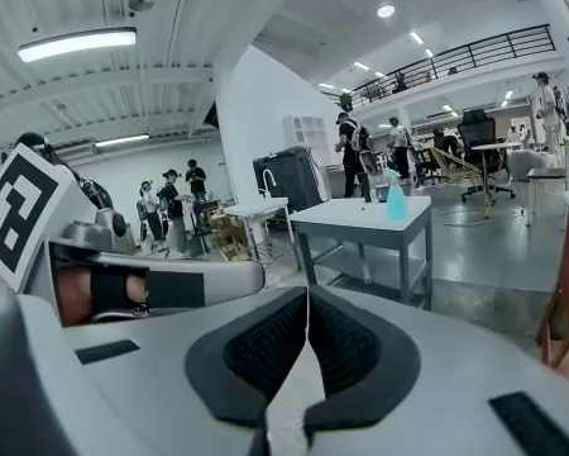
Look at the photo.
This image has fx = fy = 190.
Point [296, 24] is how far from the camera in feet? approximately 12.0 feet
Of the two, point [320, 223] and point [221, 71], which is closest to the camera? point [320, 223]
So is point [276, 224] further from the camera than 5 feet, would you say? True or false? true
